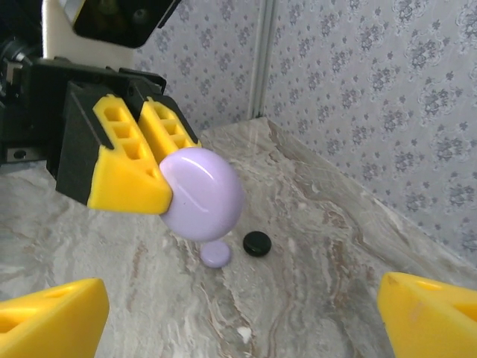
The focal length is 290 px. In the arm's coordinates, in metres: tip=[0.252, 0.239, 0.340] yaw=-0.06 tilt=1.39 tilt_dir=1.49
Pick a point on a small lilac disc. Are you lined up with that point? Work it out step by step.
Small lilac disc: pixel (216, 254)
Going straight down, the gripper lands: below the image
Gap right in the image ≈ -0.009 m
Gap up in the image ≈ 0.257 m
Image right, in the arm's axes = (cos(yaw), sin(yaw)) = (cos(-0.06), sin(-0.06)) = (0.998, -0.060)
Image up, in the arm's axes = (-sin(yaw), cos(yaw)) = (0.060, 0.998)
Move = gap right × image right + gap up × image up = -0.009 × (0.998, -0.060) + 0.257 × (0.060, 0.998) = (0.006, 0.257) m
New position = tip + move = (0.252, 0.239) + (0.006, 0.257) = (0.258, 0.496) m
Distance to move = √(0.006² + 0.257²) = 0.257 m
Lined up (within 0.02 m)? 0.257 ≥ 0.02, so no
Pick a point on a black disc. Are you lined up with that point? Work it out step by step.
Black disc: pixel (257, 244)
Going straight down, the gripper lands: below the image
Gap right in the image ≈ 0.059 m
Gap up in the image ≈ 0.281 m
Image right, in the arm's axes = (cos(yaw), sin(yaw)) = (cos(-0.06), sin(-0.06)) = (0.998, -0.060)
Image up, in the arm's axes = (-sin(yaw), cos(yaw)) = (0.060, 0.998)
Move = gap right × image right + gap up × image up = 0.059 × (0.998, -0.060) + 0.281 × (0.060, 0.998) = (0.076, 0.277) m
New position = tip + move = (0.252, 0.239) + (0.076, 0.277) = (0.328, 0.516) m
Distance to move = √(0.076² + 0.277²) = 0.287 m
Lined up (within 0.02 m)? 0.287 ≥ 0.02, so no
